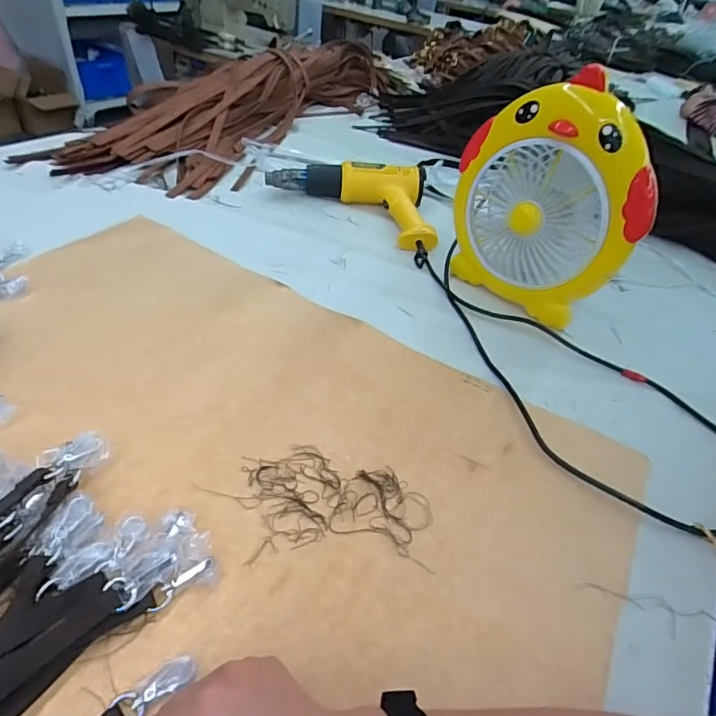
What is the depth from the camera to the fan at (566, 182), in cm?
62.3
